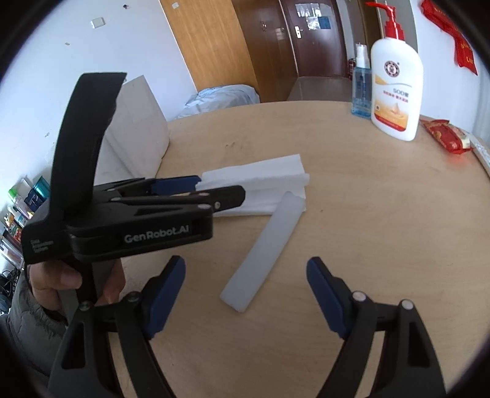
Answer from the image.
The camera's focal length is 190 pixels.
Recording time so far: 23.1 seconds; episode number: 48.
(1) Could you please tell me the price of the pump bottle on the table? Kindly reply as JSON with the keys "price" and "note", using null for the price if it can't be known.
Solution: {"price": null, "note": "The price can't be told from the photo."}
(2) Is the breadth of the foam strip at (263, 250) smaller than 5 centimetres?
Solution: yes
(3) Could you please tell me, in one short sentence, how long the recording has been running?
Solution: The recording has been running for 23.1 seconds.
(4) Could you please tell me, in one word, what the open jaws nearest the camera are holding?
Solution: Nothing
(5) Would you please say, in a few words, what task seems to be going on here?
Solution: Reaching to pick up a pale strip
